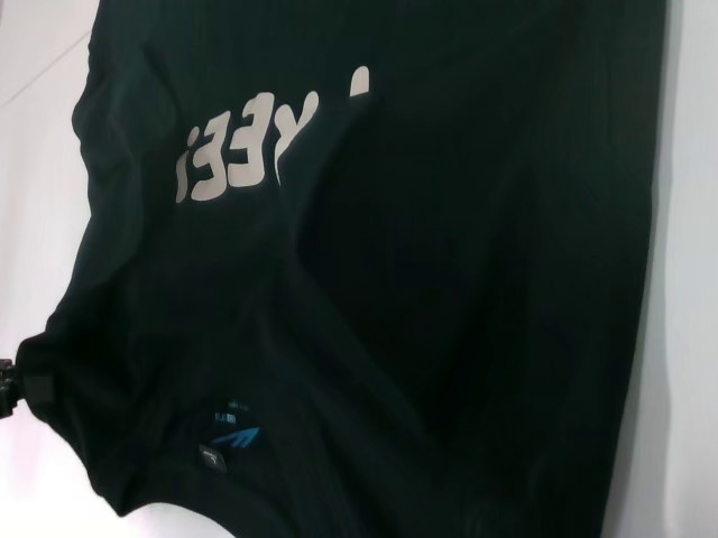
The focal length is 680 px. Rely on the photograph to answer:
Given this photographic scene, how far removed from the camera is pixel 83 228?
54.3 cm

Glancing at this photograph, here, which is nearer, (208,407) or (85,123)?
(208,407)

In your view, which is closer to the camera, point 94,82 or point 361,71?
point 361,71

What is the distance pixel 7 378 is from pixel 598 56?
0.401 m

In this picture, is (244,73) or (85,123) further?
(85,123)

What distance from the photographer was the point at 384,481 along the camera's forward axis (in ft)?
0.880

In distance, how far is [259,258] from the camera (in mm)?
363

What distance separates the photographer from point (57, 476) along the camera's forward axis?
0.499 m

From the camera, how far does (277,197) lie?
360 millimetres

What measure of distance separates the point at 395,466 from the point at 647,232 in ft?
0.419

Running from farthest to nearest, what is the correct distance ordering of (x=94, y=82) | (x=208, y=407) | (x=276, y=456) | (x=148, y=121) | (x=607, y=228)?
(x=94, y=82) → (x=148, y=121) → (x=208, y=407) → (x=276, y=456) → (x=607, y=228)

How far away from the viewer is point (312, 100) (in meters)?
0.353

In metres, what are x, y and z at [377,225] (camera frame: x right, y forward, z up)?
(0.004, 0.248, 0.017)

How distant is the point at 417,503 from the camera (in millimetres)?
254

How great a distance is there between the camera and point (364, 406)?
0.284 meters

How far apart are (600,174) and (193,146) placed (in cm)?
28.6

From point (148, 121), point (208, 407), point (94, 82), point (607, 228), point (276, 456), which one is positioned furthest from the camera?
point (94, 82)

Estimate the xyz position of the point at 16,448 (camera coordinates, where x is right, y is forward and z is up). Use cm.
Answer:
(-28.7, 56.3, -14.6)

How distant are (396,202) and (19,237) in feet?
1.713

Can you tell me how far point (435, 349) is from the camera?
23.9cm

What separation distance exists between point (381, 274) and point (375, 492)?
91 millimetres

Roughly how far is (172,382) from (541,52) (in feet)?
0.902

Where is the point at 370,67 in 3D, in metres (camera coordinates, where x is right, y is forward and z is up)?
(0.002, 0.324, 0.097)
